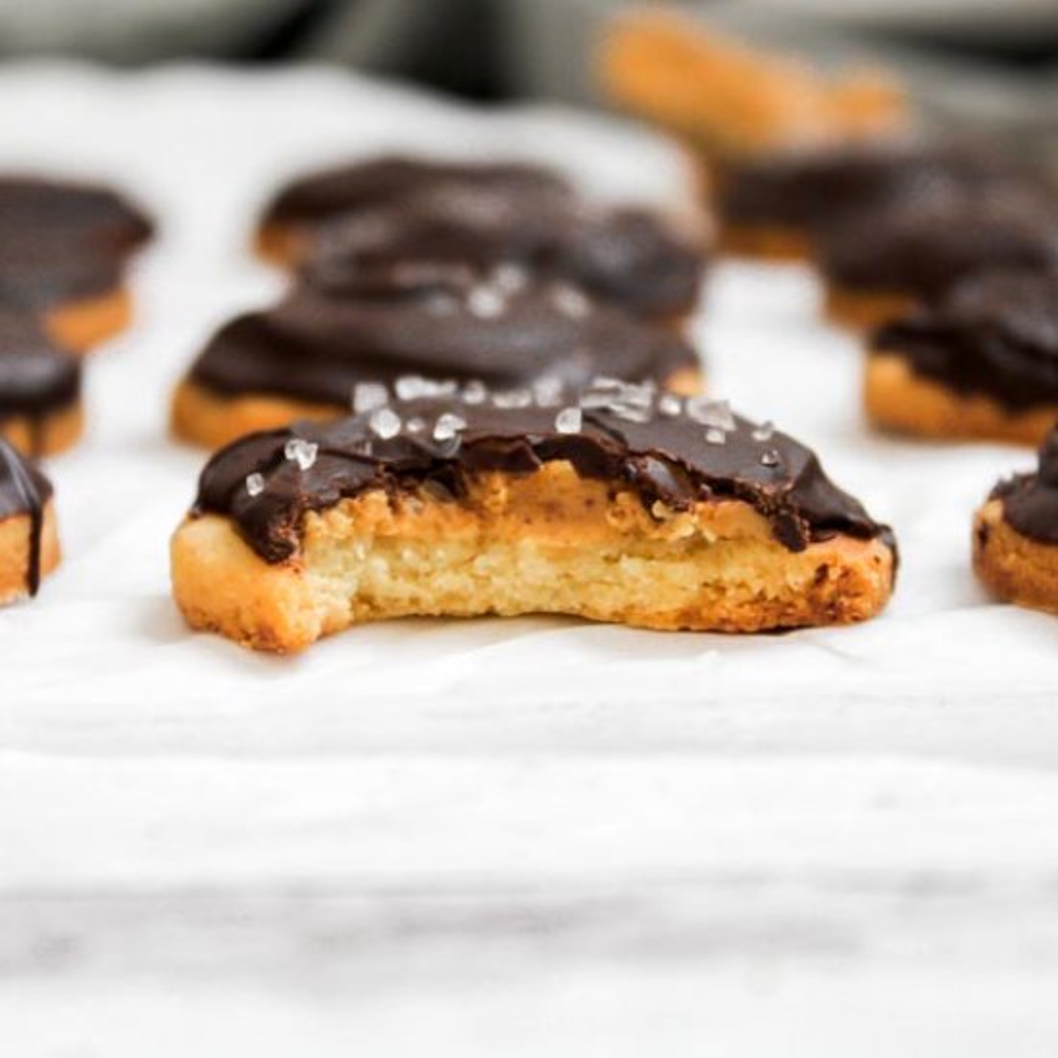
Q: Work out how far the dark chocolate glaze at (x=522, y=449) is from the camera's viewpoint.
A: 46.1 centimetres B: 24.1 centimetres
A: B: 24.1 centimetres
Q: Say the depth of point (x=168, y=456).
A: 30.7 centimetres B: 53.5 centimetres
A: A: 30.7 centimetres
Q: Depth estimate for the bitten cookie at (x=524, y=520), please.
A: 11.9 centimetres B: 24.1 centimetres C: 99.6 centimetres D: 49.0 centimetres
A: B: 24.1 centimetres
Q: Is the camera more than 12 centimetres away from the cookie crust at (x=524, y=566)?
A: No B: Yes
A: B: Yes
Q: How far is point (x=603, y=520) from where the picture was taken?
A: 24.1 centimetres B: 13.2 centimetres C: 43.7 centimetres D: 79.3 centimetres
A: A: 24.1 centimetres
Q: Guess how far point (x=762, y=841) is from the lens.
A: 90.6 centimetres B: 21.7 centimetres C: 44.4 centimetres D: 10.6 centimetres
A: B: 21.7 centimetres
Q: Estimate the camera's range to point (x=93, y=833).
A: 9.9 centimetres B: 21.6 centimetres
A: B: 21.6 centimetres
